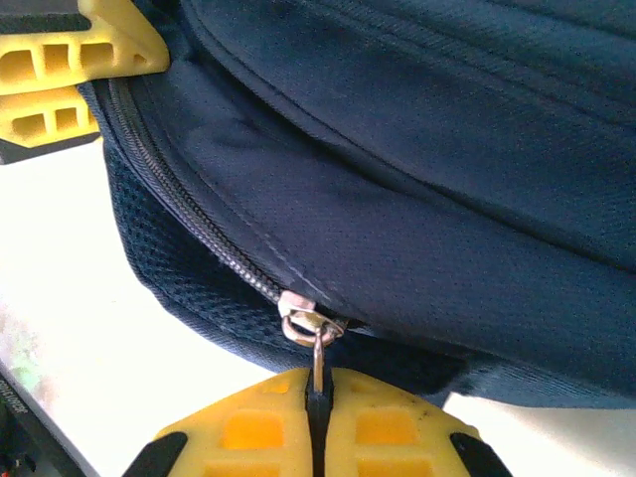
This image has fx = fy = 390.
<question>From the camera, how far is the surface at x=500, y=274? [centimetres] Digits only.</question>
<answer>7.9</answer>
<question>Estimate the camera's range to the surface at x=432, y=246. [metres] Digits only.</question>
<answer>0.083</answer>
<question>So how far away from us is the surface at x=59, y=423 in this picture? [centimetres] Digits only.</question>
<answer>25.9</answer>
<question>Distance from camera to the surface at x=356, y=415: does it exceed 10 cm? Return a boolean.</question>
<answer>False</answer>
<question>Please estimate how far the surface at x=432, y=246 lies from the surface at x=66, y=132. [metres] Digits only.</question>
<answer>0.132</answer>
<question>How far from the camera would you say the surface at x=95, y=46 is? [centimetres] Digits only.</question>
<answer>12.0</answer>
